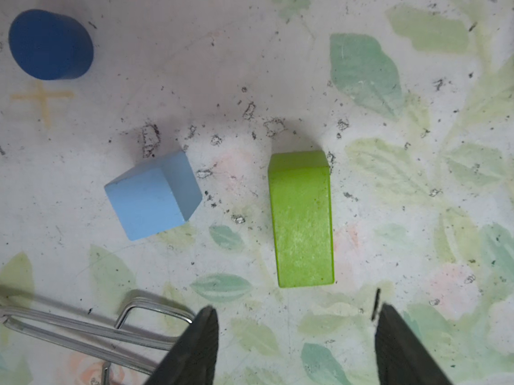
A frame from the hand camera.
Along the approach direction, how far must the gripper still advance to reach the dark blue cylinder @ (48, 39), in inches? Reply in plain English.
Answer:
Along the gripper's pointing direction, the dark blue cylinder @ (48, 39) lies ahead of the fingertips by 3.6 inches.
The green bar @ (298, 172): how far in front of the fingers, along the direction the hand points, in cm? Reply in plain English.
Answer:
In the pointing direction, the distance still to close between the jaws and the green bar @ (298, 172) is 6.4 centimetres.
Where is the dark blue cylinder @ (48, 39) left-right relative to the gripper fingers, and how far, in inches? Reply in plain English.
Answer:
The TCP must translate sideways to align with the dark blue cylinder @ (48, 39), by 4.6 inches left.
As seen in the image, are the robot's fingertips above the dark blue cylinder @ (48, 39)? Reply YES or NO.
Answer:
NO.
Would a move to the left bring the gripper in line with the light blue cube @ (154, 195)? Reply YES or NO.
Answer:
YES.
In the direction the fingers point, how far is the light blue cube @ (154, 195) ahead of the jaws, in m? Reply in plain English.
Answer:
The remaining forward travel before the fingers are even with the light blue cube @ (154, 195) is 0.061 metres.
